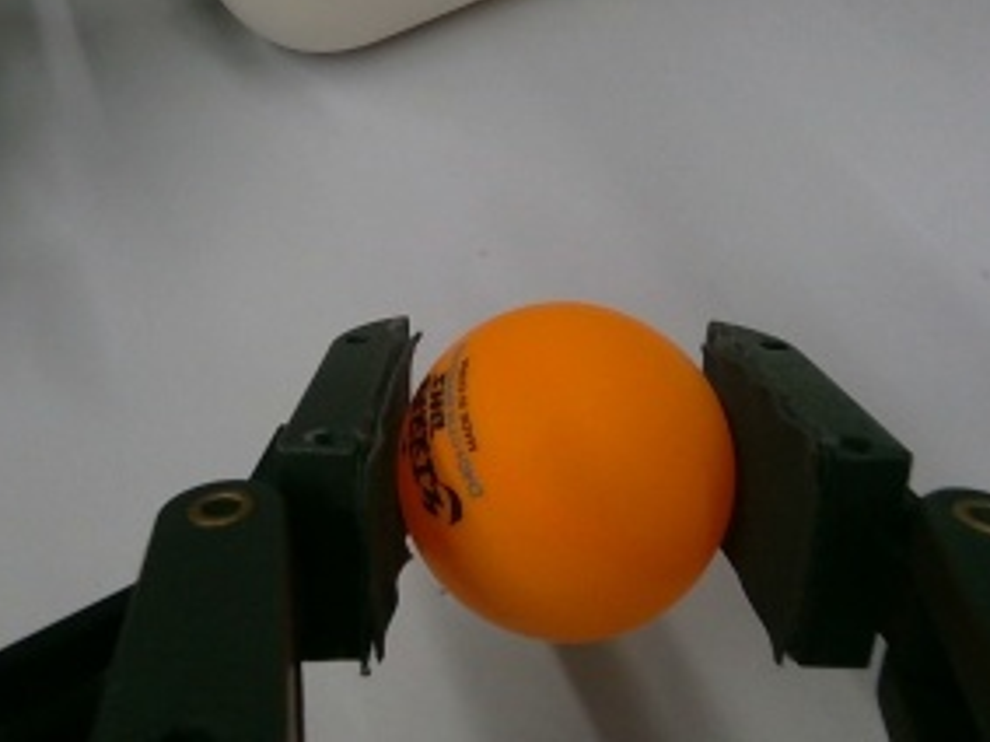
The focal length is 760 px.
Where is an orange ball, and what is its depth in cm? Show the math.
Position in the image: (568, 453)
Opposite edges: (447, 353), (685, 591)
Span in the image = √((685 - 447)² + (591 - 353)²) = 337 px
Real span ≈ 3.5 cm
Distance = focal length × real span / span in the image = 760 × 3.5 / 337 = 7.9 cm
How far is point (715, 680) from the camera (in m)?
0.125
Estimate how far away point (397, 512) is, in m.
0.084
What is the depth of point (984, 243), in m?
0.159
